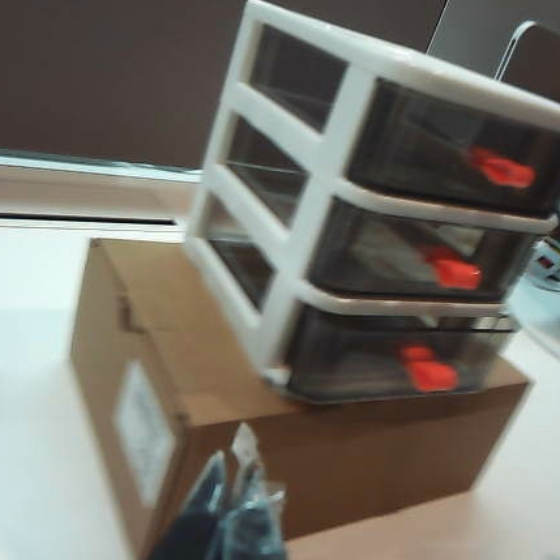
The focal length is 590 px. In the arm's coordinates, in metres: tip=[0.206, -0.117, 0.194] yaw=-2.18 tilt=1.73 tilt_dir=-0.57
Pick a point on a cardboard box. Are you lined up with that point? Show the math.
Cardboard box: at (170, 385)
Where the gripper would land if lowered vertically: below the picture
Gap right in the picture ≈ -0.024 m
Gap up in the picture ≈ 0.153 m
Picture right, in the arm's axes = (cos(yaw), sin(yaw)) = (cos(-2.18), sin(-2.18)) = (-0.572, -0.820)
Picture up, in the arm's axes = (-sin(yaw), cos(yaw)) = (0.820, -0.572)
Move = gap right × picture right + gap up × picture up = -0.024 × (-0.572, -0.820) + 0.153 × (0.820, -0.572) = (0.139, -0.068) m
Target = tip + move = (0.206, -0.117) + (0.139, -0.068) = (0.345, -0.185) m
Distance to move = √(0.139² + (-0.068)²) = 0.155 m
Lined up (within 0.02 m)? 0.155 ≥ 0.02, so no
